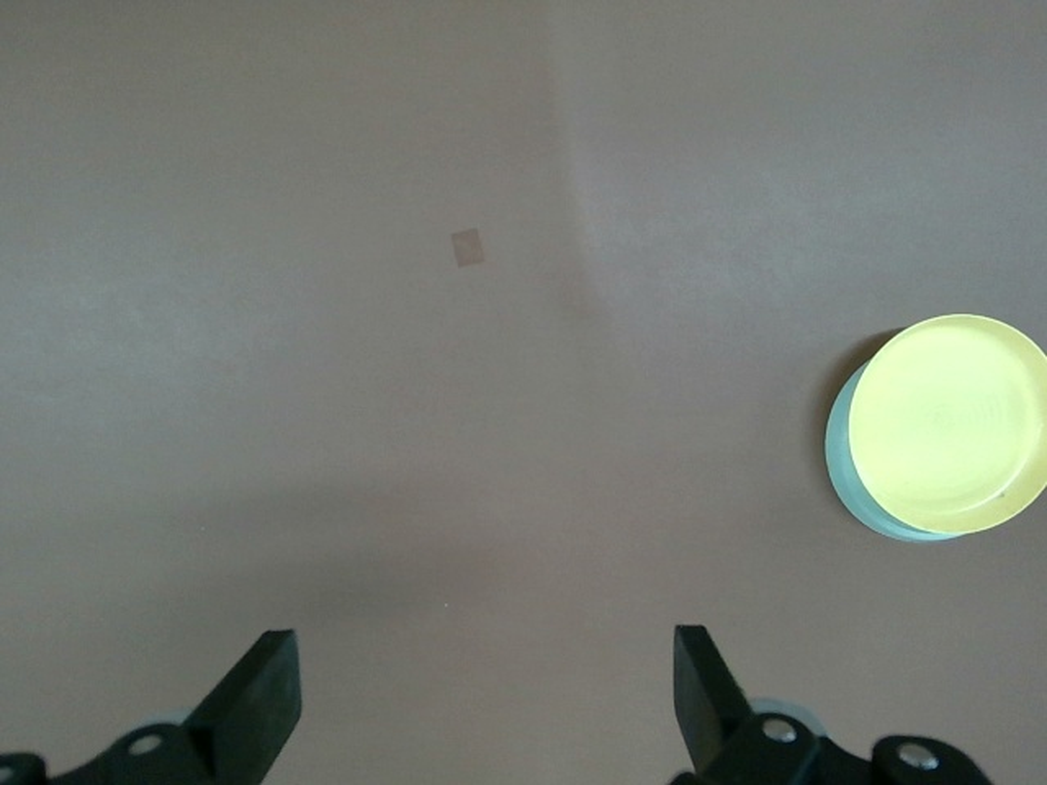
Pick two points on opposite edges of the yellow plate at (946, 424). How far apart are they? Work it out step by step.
True span ≈ 18.6 cm
Edges: (948, 316), (948, 532)
Span in the image = 532 - 316 = 216 px
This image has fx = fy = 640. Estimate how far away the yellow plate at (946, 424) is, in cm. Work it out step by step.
Depth = focal length * true span / span in the image = 640 * 18.6 / 216 = 55.1 cm
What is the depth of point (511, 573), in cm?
57.0
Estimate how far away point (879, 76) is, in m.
0.54
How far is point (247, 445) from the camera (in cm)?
56.3
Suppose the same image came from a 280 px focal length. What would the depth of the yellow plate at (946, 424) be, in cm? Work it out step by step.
Depth = focal length * true span / span in the image = 280 * 18.6 / 216 = 24.1 cm
